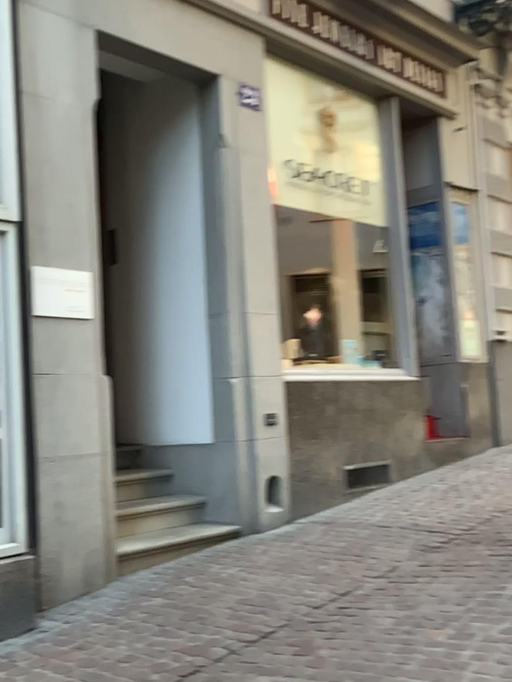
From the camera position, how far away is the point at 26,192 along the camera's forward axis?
484cm

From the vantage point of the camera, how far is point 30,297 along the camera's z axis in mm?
4856

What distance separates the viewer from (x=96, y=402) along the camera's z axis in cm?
502

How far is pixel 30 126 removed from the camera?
485 centimetres

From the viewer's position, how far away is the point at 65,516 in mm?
4916

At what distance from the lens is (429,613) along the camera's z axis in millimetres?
3955

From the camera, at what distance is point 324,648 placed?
12.1ft

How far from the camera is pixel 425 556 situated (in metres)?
4.85

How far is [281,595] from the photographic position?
4532 mm
